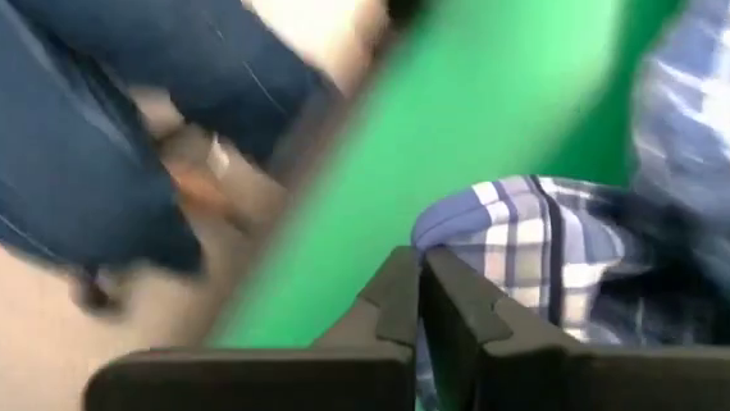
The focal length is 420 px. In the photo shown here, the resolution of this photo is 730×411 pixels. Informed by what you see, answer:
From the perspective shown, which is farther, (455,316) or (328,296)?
(328,296)

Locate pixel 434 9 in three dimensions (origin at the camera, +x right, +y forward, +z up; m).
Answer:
(0.039, 0.229, 0.109)

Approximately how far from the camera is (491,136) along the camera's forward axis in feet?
0.680

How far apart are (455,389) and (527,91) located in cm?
18.0

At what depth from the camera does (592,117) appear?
0.211 m

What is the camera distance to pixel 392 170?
0.201 m

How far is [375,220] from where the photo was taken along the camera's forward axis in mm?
194

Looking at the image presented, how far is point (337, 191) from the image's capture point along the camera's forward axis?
0.198m

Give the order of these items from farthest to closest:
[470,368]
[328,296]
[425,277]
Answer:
[328,296] → [425,277] → [470,368]

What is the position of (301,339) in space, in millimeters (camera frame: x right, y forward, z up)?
(-27, 178, -57)

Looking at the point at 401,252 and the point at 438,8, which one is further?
the point at 438,8

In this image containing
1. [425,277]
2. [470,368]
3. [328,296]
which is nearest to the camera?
[470,368]

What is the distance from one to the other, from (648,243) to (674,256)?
10 mm

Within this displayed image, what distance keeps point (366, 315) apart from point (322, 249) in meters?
0.123

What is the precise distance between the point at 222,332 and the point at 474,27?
0.654 ft

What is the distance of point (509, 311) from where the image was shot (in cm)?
6.8

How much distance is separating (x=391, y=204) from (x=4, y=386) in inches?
43.96

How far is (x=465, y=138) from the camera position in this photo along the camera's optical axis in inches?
8.14

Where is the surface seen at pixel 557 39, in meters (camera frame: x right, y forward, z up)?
(0.106, 0.225, 0.092)

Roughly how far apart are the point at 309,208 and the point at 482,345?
0.142 meters

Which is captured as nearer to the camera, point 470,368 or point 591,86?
point 470,368

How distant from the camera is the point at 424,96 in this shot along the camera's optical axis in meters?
0.213

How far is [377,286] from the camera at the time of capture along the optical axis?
7.9cm
